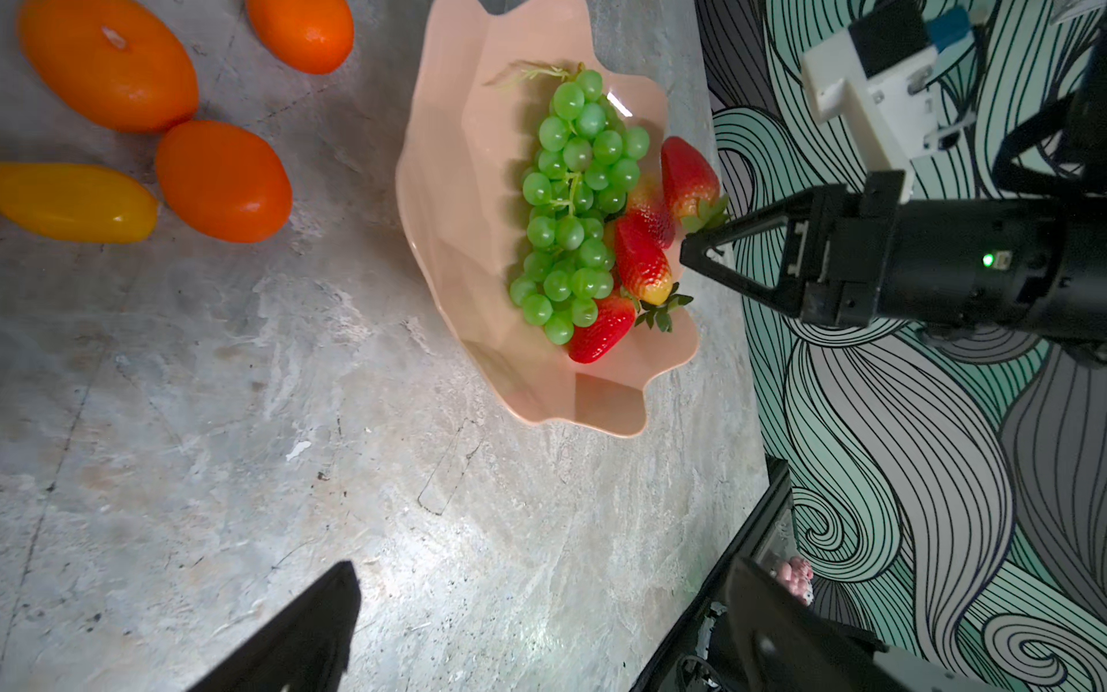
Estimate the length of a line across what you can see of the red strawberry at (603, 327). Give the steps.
Actual span: about 5.2 cm
Edges: (579, 362), (625, 297)
Apparent span = sqrt((625 - 579)^2 + (362 - 297)^2) = 80 px
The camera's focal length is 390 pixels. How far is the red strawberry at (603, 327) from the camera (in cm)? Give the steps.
Distance = focal length * actual span / apparent span = 390 * 5.2 / 80 = 25.4 cm
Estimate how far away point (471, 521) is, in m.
0.242
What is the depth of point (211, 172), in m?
0.145
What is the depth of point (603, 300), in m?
0.261
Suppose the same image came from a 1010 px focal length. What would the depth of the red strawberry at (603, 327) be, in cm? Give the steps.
Distance = focal length * actual span / apparent span = 1010 * 5.2 / 80 = 65.7 cm
